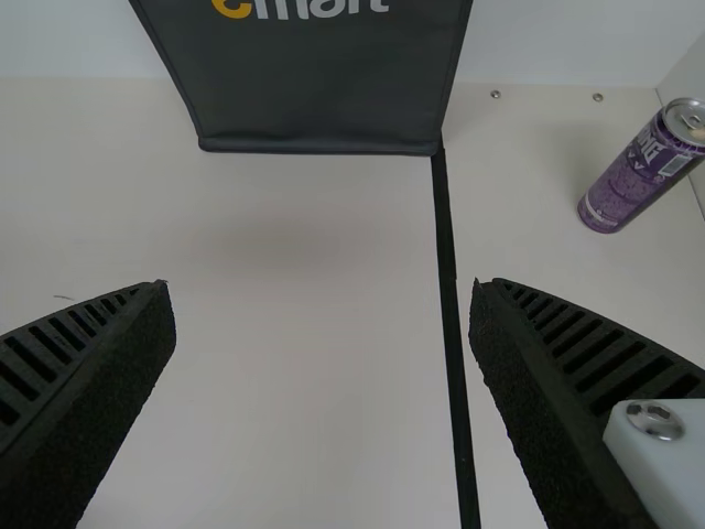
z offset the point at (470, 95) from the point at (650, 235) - 88 millimetres
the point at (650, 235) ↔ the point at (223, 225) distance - 496 millimetres
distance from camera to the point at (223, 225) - 498 millimetres
